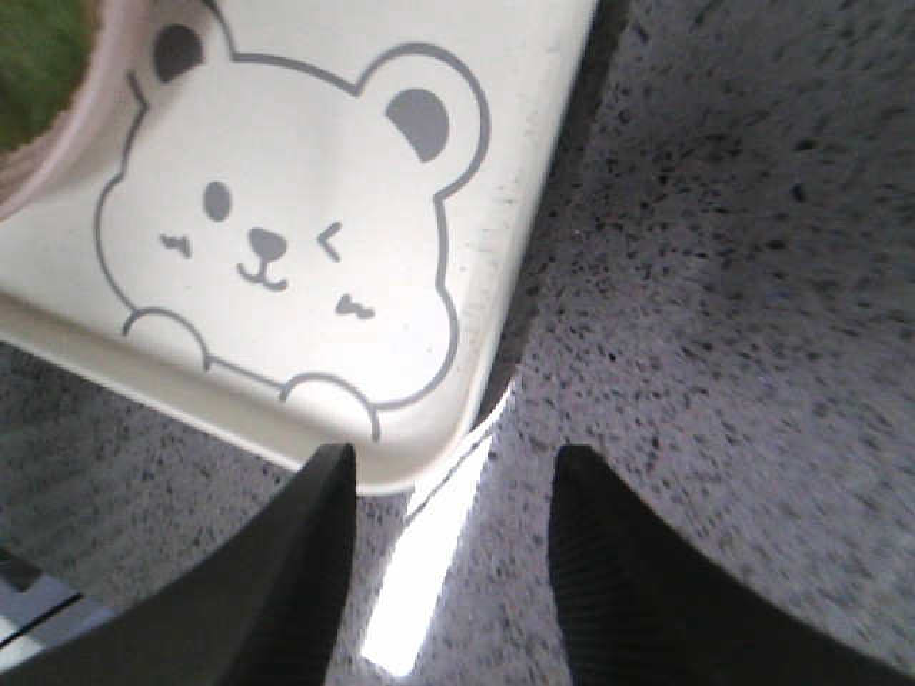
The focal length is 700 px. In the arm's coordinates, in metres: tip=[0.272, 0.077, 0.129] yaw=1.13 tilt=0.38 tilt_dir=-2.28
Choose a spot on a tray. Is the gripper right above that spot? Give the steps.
Tray: at (278, 250)
Going straight down, the gripper lands at: (534, 391)
Error right in the image ≈ -0.072 m
Error up in the image ≈ 0.028 m
Image right, in the arm's axes = (cos(yaw), sin(yaw)) = (cos(1.13), sin(1.13)) = (0.427, 0.904)
Image up, in the arm's axes = (-sin(yaw), cos(yaw)) = (-0.904, 0.427)
Move = error right × image right + error up × image up = -0.072 × (0.427, 0.904) + 0.028 × (-0.904, 0.427) = (-0.056, -0.053) m
Goal = tip + move = (0.272, 0.077) + (-0.056, -0.053) = (0.216, 0.024) m
Length of the move = √((-0.056)² + (-0.053)²) = 0.077 m
Lined up (within 0.02 m)? 0.077 ≥ 0.02, so no
